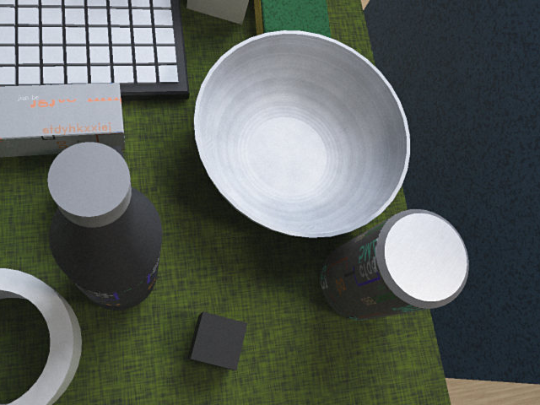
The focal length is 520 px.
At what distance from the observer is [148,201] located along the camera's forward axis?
28.5 cm

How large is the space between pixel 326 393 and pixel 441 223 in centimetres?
17.3

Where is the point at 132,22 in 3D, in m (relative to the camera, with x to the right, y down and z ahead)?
(-0.124, -0.161, 0.460)

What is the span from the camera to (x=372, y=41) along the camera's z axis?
3.347 feet

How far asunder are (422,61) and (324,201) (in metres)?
0.506

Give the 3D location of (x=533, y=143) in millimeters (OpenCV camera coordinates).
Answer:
(322, -73, 641)

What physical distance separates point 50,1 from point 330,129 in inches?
10.72

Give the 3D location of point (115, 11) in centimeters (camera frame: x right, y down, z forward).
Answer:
(-13.8, -17.0, 45.6)

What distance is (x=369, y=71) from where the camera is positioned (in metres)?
0.451

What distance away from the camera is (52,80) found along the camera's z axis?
42.5 cm

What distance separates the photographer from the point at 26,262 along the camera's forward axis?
0.396 metres

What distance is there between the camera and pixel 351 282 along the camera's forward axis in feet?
1.242

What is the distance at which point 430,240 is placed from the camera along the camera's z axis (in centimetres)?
34.3

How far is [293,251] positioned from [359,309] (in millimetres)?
81

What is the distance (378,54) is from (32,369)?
839mm

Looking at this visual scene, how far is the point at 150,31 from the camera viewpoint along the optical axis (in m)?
0.458

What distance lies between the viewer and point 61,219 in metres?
0.250
